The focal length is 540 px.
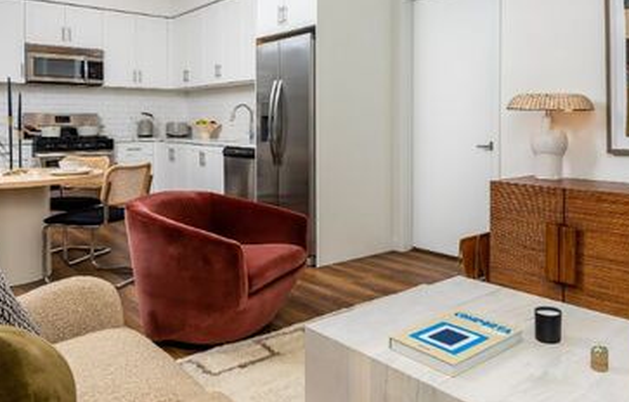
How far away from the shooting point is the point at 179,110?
736cm

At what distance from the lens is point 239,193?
5188mm

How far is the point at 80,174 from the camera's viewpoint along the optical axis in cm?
384

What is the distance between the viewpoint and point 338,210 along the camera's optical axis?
4.18 m

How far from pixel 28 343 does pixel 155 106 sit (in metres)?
6.62

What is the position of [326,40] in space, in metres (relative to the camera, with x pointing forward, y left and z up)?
(3.97, -0.10, 1.19)

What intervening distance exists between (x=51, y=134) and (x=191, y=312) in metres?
4.54

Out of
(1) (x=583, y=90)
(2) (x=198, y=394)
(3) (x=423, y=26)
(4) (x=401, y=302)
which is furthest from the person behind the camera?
(3) (x=423, y=26)

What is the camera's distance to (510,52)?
3426 millimetres

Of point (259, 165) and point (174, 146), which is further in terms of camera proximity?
point (174, 146)

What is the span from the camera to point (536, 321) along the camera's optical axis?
1.54 m

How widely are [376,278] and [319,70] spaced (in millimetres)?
1554

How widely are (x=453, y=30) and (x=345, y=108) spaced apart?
101 cm

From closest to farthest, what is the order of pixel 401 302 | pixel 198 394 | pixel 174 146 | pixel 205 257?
1. pixel 198 394
2. pixel 401 302
3. pixel 205 257
4. pixel 174 146

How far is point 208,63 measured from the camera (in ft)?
20.3

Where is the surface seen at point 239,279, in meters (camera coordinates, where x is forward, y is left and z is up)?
(2.50, 0.31, -0.34)

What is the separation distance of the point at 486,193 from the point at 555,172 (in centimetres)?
80

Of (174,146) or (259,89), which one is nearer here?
(259,89)

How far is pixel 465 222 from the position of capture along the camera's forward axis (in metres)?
4.00

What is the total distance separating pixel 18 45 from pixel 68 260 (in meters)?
2.80

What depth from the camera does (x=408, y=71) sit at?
427 cm

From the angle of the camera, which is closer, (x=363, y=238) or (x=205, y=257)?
(x=205, y=257)

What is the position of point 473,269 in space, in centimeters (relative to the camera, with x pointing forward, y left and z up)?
(323, -98, -42)
